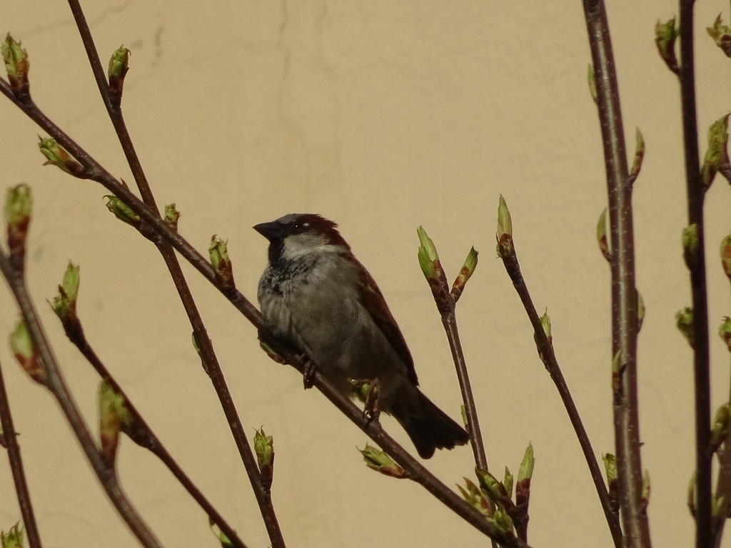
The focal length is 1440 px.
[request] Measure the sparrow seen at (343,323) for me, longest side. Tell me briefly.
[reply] Around 13.8 cm long.
